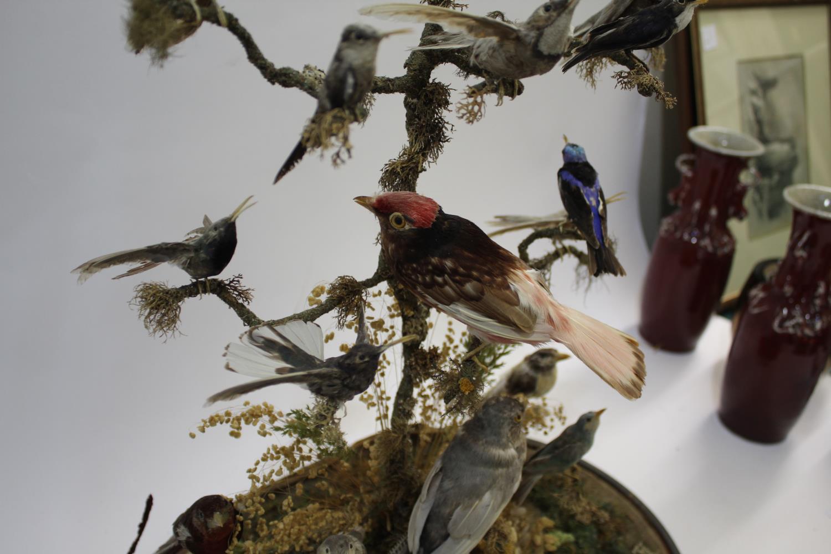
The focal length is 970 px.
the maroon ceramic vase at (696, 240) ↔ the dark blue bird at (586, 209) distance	42 centimeters
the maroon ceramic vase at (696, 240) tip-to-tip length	23 centimeters
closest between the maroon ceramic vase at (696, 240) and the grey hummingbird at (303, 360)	The grey hummingbird
